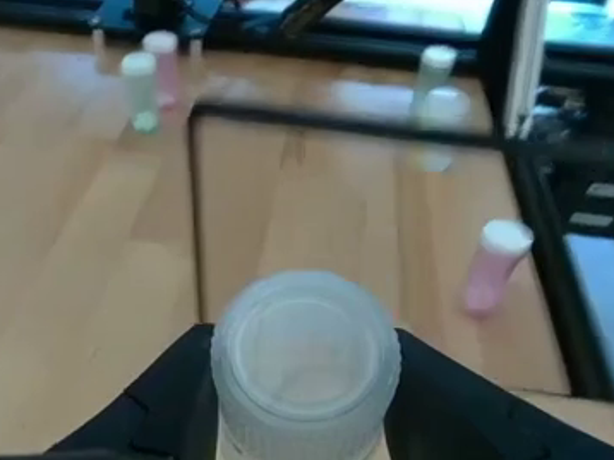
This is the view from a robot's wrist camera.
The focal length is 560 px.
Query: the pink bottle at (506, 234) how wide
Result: 24 mm.
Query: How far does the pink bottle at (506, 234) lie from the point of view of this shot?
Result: 317 mm.
